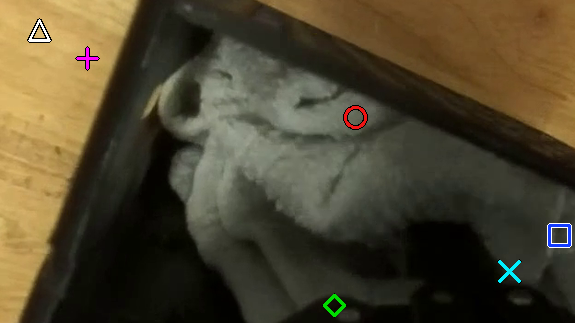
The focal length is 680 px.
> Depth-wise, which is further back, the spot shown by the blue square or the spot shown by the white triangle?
The spot shown by the white triangle, by depth.
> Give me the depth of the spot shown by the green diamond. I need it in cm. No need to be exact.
About 12 cm from the camera.
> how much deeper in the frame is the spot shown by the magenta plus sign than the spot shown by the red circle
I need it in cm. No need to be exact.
6 cm behind.
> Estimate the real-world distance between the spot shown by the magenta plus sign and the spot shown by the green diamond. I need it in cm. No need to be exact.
~16 cm
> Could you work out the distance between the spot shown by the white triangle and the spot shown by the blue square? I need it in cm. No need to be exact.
Approximately 18 cm.
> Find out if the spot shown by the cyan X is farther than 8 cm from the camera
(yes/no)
Yes
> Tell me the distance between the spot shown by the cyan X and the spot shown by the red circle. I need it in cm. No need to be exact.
Best guess: 6 cm.
